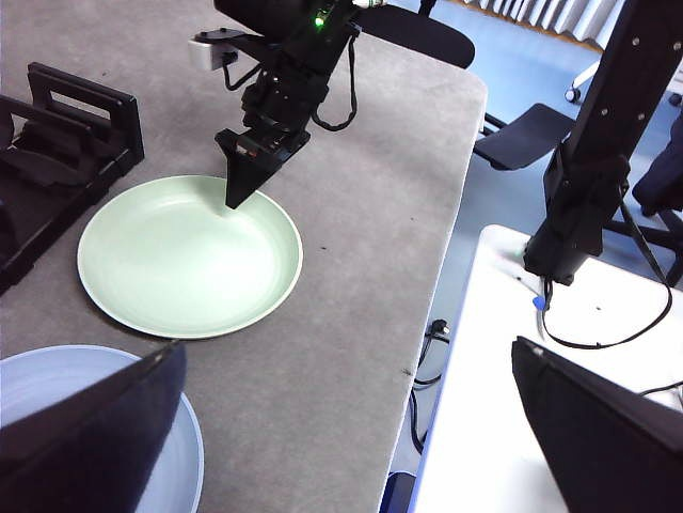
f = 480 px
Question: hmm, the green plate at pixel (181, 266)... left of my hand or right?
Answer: left

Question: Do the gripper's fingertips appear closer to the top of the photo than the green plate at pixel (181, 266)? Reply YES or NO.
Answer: NO

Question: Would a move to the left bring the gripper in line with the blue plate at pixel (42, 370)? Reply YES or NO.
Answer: YES

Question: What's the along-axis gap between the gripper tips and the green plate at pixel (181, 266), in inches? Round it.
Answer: 13 inches

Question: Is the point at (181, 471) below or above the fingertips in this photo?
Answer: below

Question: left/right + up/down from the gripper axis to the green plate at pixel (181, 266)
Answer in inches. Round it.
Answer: left: 6 inches, down: 4 inches

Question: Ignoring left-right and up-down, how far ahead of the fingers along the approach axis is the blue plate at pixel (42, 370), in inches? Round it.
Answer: 8 inches

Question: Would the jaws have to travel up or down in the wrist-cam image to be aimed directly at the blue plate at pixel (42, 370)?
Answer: down

